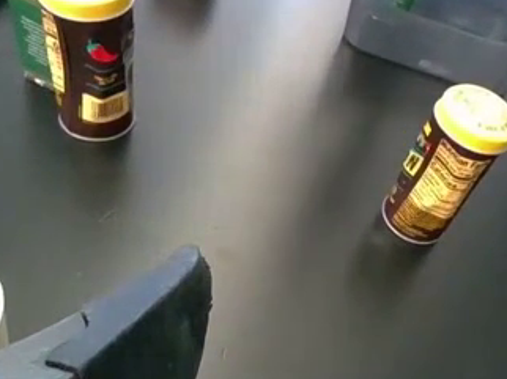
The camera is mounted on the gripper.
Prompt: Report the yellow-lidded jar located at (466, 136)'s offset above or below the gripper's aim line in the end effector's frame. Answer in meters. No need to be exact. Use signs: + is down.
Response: 0.02

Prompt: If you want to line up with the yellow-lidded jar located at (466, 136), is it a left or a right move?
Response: right

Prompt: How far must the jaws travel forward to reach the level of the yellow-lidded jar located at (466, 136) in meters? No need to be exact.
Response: 0.21

